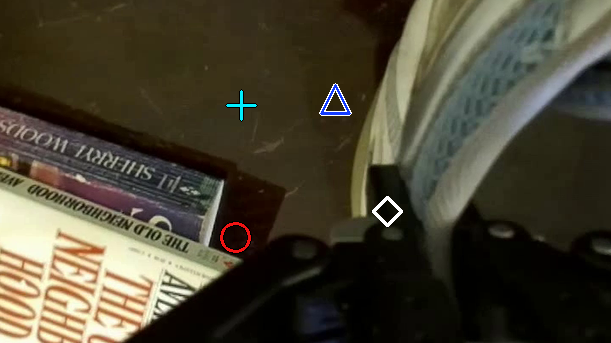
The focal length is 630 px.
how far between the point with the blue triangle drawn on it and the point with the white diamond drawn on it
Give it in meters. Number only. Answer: 0.139
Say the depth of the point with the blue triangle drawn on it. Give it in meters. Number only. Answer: 0.275
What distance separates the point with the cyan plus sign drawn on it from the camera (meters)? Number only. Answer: 0.283
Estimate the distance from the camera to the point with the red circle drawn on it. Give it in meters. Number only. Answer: 0.315
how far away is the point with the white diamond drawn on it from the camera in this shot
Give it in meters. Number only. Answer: 0.143
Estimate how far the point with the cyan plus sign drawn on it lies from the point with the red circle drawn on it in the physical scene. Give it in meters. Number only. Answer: 0.071
